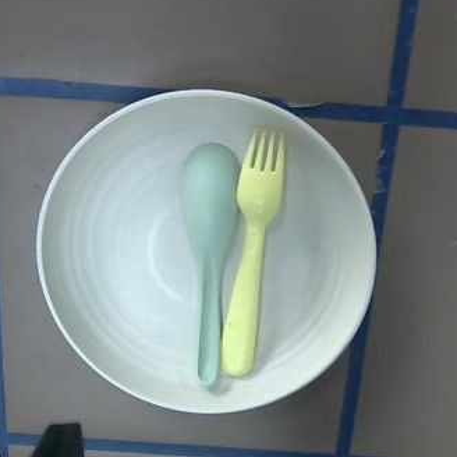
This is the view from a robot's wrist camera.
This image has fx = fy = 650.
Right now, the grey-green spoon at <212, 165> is 0.247 metres from the gripper tips.
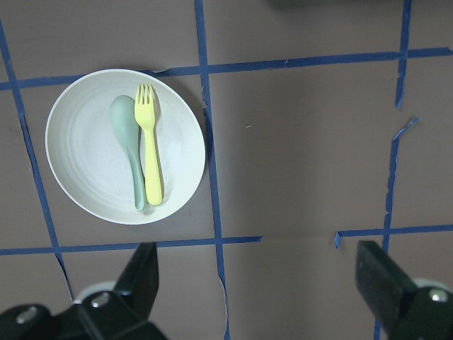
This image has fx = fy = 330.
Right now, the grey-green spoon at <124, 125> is 0.304 metres from the gripper tips.
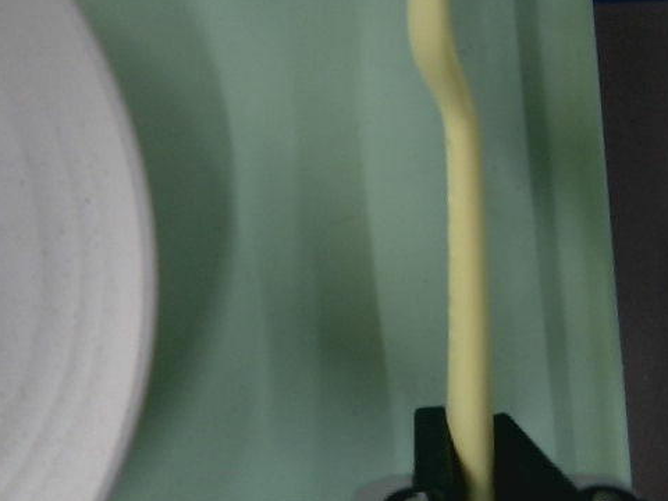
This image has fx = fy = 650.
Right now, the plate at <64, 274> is 0.101 metres from the gripper tips.
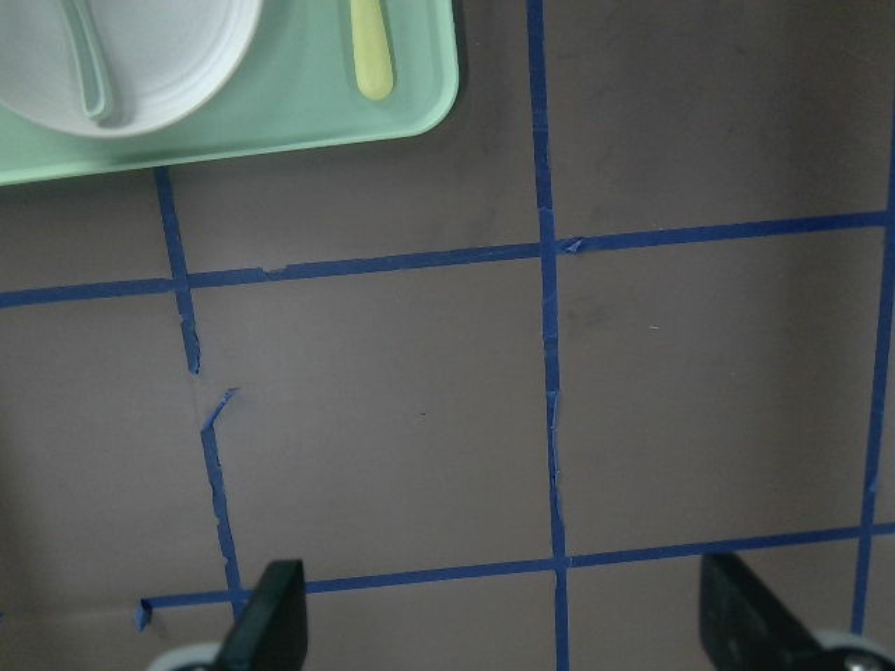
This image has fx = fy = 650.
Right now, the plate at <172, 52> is 0.367 metres from the gripper tips.
